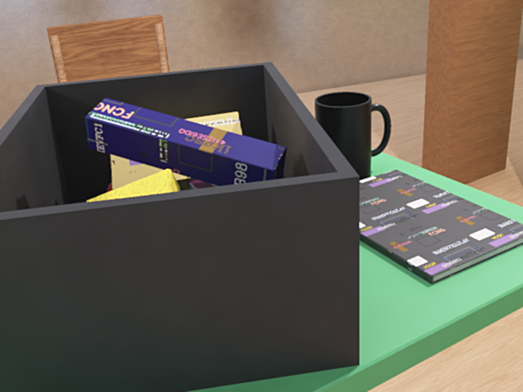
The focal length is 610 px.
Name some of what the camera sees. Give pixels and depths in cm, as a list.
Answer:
- mug [352, 126]: 79.3 cm
- box [182, 145]: 56.8 cm

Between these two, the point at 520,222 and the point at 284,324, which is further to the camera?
the point at 520,222

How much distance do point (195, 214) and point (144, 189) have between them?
0.136 m

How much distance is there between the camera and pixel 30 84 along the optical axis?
12.349 ft

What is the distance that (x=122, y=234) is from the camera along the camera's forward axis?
424 mm

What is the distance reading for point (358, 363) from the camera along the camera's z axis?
0.502 metres

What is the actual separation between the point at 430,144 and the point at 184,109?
2081 millimetres

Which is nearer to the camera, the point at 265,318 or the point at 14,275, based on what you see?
the point at 14,275

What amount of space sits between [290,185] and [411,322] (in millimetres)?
208

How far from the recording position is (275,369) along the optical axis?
1.614ft

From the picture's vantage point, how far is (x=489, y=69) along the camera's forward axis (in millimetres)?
2569

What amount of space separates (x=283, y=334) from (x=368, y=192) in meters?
0.350

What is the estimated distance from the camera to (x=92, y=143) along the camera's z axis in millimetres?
605

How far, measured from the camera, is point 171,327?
461 millimetres

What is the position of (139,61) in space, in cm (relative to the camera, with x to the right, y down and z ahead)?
(-46.8, -51.5, 232.5)

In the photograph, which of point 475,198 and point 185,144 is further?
point 475,198

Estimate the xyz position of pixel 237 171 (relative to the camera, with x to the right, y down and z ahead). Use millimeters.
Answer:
(-22, -22, 565)

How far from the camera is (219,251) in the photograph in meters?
0.440
